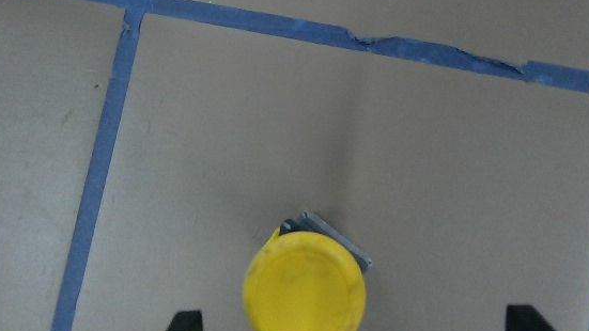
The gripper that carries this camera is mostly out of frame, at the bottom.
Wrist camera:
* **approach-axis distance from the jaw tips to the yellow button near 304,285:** 0.007 m
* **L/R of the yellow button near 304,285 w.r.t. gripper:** left
